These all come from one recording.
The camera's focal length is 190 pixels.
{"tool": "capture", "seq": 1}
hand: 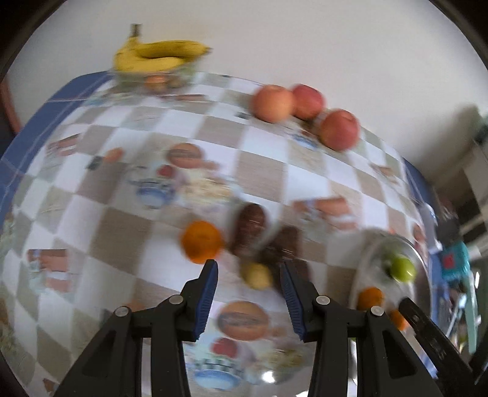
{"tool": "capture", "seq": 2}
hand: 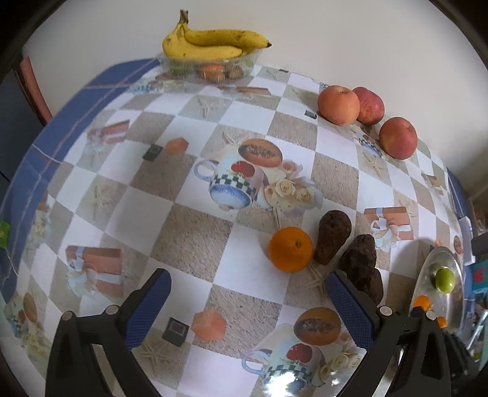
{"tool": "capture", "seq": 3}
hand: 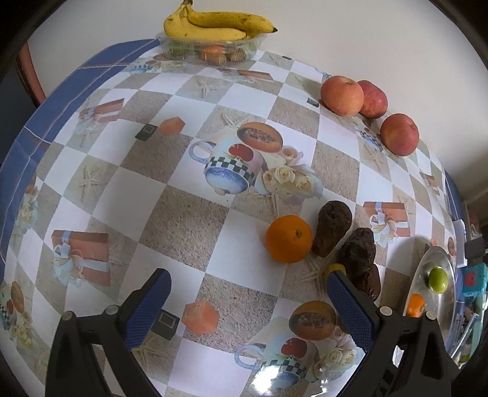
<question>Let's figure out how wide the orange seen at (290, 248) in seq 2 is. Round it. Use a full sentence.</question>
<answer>A grasp on the orange seen at (290, 248) in seq 2 requires a jaw opening of about 4 cm.</answer>
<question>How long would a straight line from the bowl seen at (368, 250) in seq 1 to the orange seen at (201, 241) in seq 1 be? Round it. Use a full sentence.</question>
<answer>Between the bowl seen at (368, 250) in seq 1 and the orange seen at (201, 241) in seq 1, the distance is 19 cm.</answer>
